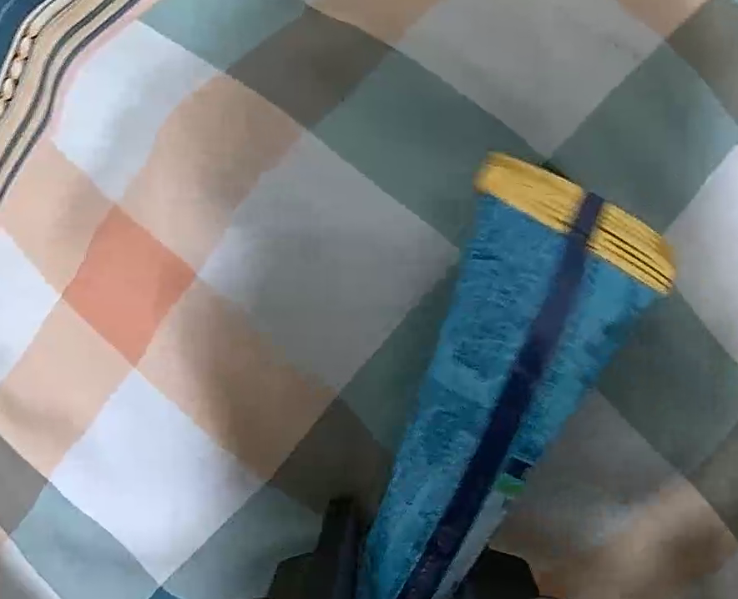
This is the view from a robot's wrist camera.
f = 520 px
Prompt: What's the z-distance of point (473, 471) from the camera?
Response: The z-distance from the camera to point (473, 471) is 76 mm.

Prompt: Point (424, 35) is how far from the camera?
Response: Measured from the camera, point (424, 35) is 91 mm away.

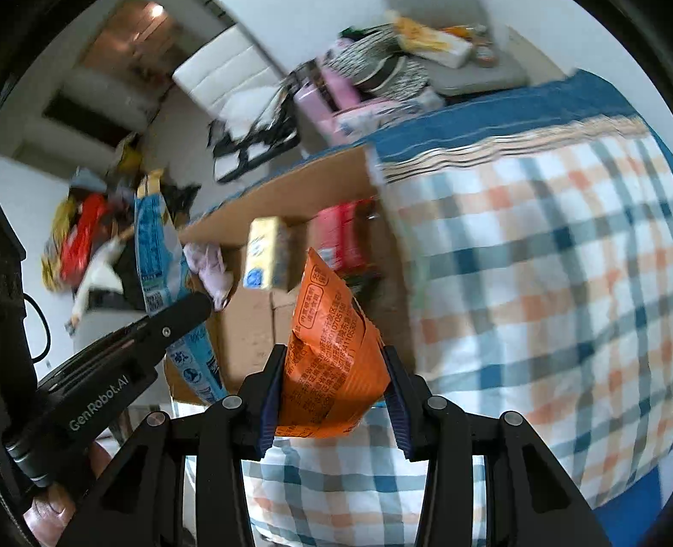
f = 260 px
Prompt: What's the z-distance of point (529, 397) from the camera?
Response: The z-distance from the camera to point (529, 397) is 212 mm.

Prompt: Point (213, 380) is how far from the camera?
Response: Measured from the camera, point (213, 380) is 173 mm away.

